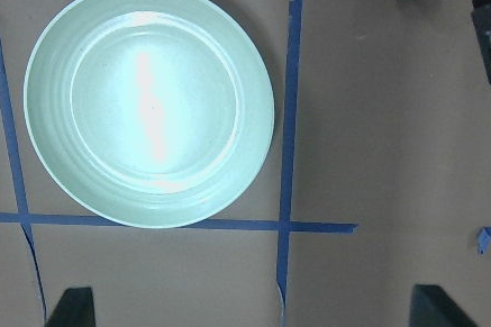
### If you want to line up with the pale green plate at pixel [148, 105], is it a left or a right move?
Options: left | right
left

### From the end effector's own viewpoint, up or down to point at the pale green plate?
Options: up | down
up

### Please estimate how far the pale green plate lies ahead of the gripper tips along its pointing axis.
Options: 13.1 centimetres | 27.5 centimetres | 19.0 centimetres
27.5 centimetres

